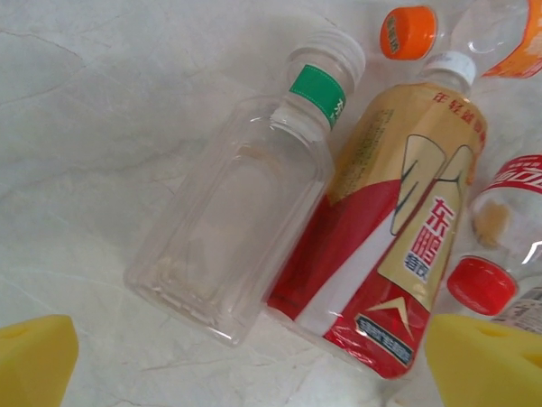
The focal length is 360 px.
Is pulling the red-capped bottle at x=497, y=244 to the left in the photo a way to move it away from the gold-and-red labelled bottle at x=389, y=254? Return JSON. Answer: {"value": "no"}
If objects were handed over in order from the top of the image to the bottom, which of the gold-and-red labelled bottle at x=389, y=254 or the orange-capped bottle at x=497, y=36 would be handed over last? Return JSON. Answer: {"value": "the gold-and-red labelled bottle"}
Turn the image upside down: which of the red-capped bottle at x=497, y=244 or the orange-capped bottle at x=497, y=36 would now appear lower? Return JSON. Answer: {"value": "the orange-capped bottle"}
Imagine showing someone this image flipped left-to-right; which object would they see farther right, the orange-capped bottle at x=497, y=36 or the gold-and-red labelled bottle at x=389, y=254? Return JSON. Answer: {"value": "the gold-and-red labelled bottle"}
